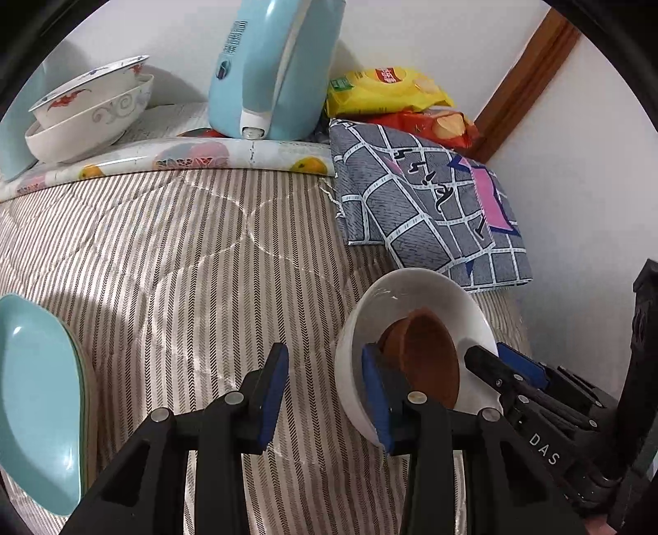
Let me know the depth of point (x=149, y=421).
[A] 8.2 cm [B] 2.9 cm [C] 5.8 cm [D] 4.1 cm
C
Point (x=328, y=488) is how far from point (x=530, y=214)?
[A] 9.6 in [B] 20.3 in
B
